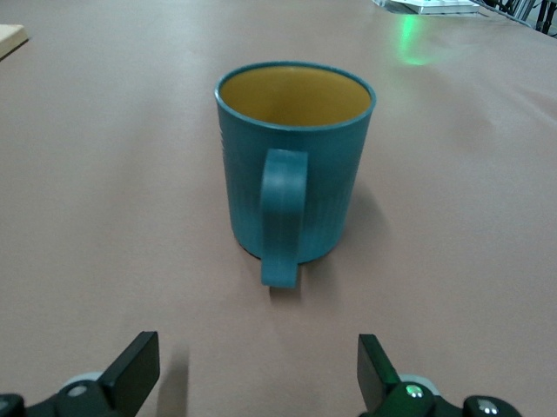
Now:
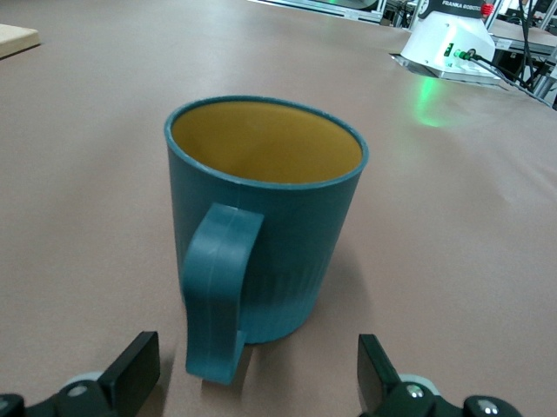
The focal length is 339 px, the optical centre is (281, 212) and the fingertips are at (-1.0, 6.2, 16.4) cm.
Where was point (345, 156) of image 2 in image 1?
[356, 100]
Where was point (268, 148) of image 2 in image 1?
[287, 105]
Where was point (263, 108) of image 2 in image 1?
[280, 70]
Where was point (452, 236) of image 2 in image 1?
[447, 161]
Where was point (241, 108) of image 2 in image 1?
[263, 71]
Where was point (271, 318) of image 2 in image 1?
[314, 238]
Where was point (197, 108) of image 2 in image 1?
[232, 77]
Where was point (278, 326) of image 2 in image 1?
[319, 245]
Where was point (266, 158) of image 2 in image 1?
[286, 114]
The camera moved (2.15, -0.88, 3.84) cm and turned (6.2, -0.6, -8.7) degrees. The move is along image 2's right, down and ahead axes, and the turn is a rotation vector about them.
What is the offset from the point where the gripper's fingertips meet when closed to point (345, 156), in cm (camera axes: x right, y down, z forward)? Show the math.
Same point in image 1: (356, 100)
Lens distortion: small
Corrected for the turn = (356, 100) rotated by (-6.2, 0.6, 8.7) degrees = (371, 151)
Shift in x = 371 − 345 = 26 px
Pixels from centre = 371 − 281 = 90 px
Depth = (focal length × move right − pixels from centre × move ahead) ÷ shift = (339 × 2.15 − 90 × 3.84) ÷ 26 = (728.85 − 345.6) ÷ 26 = 383.25 ÷ 26 = 14.7 cm
Right of the camera = (x − centre x) × depth ÷ focal length = (345 − 281) × 14.7 ÷ 339 = 2.8 cm
Down from the camera = (y − centre y) × depth ÷ focal length = (156 − 212) × 14.7 ÷ 339 = -2.4 cm
From the fingertips = (right, down, depth) − fingertips = (2.8, -2.4, 14.7) − (-1.0, 6.2, 16.4) = (3.8, -8.6, -1.7) cm
Between the fingers? no
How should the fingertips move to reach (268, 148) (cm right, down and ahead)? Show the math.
Same point in image 1: (287, 105)
Lens distortion: small
Corrected for the turn = (287, 105) rotated by (-6.2, 0.6, 8.7) degrees = (303, 146)
Shift in x = 303 − 268 = 35 px
Pixels from centre = 303 − 281 = 22 px
Depth = (focal length × move right − pixels from centre × move ahead) ÷ shift = (339 × 2.15 − 22 × 3.84) ÷ 35 = (728.85 − 84.48) ÷ 35 = 644.37 ÷ 35 = 18.4 cm
Right of the camera = (x − centre x) × depth ÷ focal length = (268 − 281) × 18.4 ÷ 339 = -0.7 cm
Down from the camera = (y − centre y) × depth ÷ focal length = (148 − 212) × 18.4 ÷ 339 = -3.5 cm
From the fingertips = (right, down, depth) − fingertips = (-0.7, -3.5, 18.4) − (-1.0, 6.2, 16.4) = (0.3, -9.7, 2.0) cm
Between the fingers? no
